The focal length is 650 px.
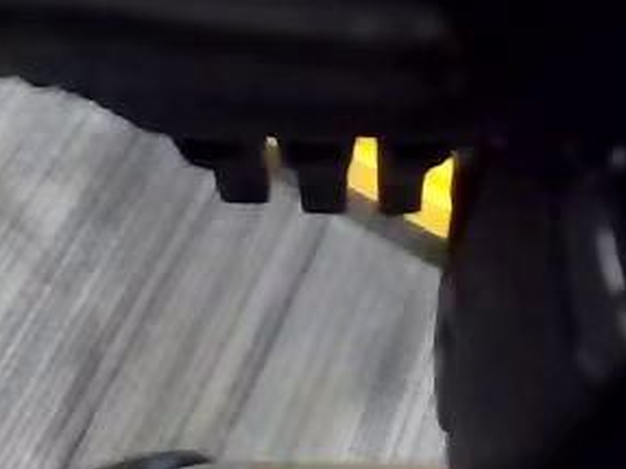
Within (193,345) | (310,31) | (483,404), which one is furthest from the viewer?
(193,345)

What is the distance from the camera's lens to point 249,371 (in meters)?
0.607

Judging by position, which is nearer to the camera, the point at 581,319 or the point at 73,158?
the point at 581,319

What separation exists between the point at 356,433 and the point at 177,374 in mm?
177

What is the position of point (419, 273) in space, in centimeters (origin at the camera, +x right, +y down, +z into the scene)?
(11.0, 4.1, 66.0)

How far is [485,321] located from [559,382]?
0.048 ft

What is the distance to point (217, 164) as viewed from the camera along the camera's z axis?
125 millimetres

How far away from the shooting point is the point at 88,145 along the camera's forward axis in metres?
0.622

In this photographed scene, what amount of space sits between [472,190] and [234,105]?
0.104ft

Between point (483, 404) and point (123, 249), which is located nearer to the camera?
point (483, 404)

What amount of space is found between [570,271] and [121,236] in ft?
1.919

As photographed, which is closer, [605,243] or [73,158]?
[605,243]

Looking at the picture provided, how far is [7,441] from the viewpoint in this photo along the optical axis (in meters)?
0.560

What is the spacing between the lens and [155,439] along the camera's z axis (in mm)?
580

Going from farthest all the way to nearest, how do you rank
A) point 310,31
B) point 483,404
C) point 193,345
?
point 193,345
point 483,404
point 310,31

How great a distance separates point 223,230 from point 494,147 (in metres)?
0.569

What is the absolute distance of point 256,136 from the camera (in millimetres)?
70

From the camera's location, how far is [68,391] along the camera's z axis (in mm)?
576

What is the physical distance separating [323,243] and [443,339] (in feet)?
1.818

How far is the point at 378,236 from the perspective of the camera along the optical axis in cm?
65.8

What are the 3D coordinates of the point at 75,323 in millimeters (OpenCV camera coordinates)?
(-207, 80, 588)

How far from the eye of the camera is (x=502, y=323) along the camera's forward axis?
71 mm

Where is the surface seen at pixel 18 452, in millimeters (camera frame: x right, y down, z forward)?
(-246, 184, 560)
